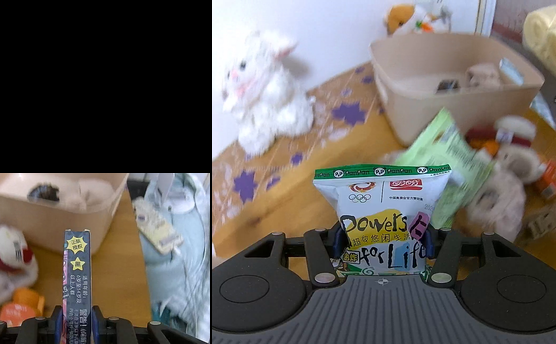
How far is the surface at <178, 262> to the slim dark box near <77, 292>?
Answer: 332 mm
How far is the surface at <33, 299> to the surface at <104, 182>?
Answer: 288 mm
How far is the surface at <183, 273> to the surface at <46, 283>?
Answer: 288 mm
How far is the surface at <119, 280> to the surface at <113, 282>?
Answer: 11 mm
For this image, determine the depth of the slim dark box near <77, 292>.
Answer: 121 mm
how far away is the surface at <178, 262> from the camera in this shot
Answer: 398 mm
